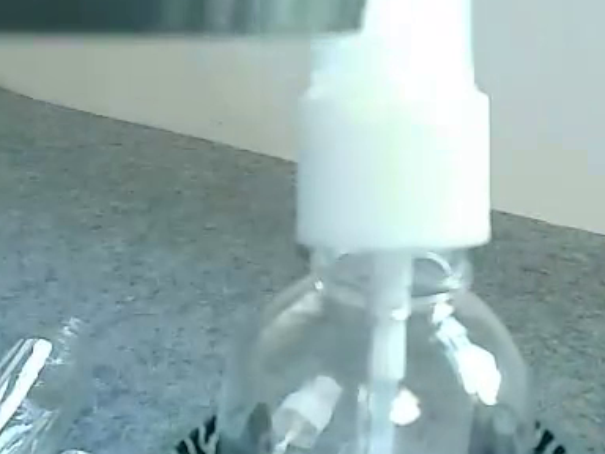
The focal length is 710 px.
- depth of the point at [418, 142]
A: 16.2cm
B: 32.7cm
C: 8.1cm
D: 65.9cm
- C
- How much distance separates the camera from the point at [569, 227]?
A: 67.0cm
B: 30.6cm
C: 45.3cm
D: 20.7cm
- C
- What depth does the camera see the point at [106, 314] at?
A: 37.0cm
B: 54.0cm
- A
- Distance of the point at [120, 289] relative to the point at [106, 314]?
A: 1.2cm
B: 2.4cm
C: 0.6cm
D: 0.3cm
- B
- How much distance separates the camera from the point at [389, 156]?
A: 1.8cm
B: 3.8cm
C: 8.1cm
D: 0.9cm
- C
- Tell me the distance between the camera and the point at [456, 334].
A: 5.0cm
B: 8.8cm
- B
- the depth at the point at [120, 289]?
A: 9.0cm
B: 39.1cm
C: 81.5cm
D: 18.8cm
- B
